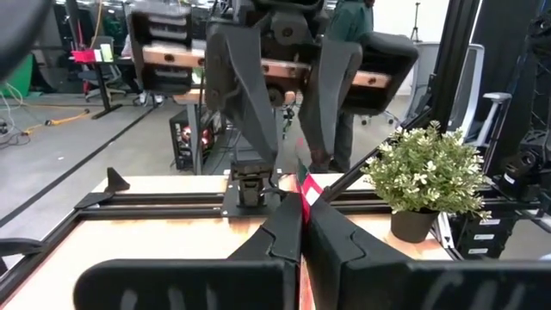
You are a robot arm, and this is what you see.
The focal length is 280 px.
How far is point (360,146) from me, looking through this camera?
~307 cm
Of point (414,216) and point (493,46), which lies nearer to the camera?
Point (414,216)
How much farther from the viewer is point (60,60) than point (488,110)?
~263 cm
